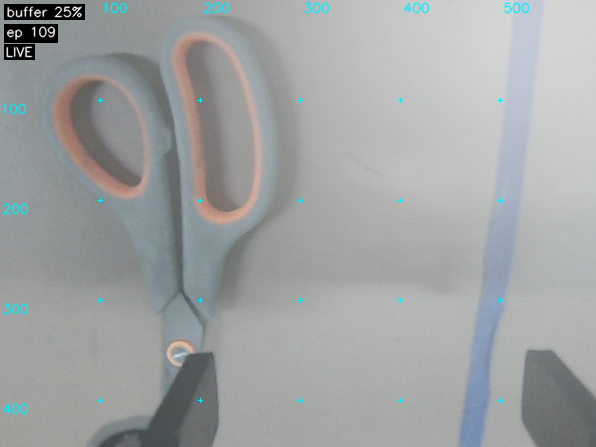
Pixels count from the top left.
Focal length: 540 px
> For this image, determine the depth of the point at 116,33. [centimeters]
20.0 centimetres.
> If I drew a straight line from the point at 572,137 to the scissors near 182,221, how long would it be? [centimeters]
15.1 centimetres.
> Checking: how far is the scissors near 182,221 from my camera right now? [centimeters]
20.9 centimetres.
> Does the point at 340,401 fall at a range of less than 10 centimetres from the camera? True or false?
False.
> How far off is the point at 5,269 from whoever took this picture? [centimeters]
22.8 centimetres.
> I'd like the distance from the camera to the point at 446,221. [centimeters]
21.2 centimetres.
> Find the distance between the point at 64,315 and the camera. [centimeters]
23.2 centimetres.
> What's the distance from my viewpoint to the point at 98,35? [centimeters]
20.1 centimetres.
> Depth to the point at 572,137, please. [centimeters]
20.1 centimetres.
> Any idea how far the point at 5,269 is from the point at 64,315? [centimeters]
2.9 centimetres.
